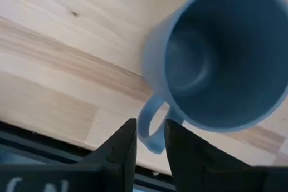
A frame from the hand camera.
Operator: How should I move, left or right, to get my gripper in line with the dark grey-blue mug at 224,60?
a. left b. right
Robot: b. right
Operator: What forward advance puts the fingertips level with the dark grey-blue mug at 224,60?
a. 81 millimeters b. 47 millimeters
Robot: a. 81 millimeters
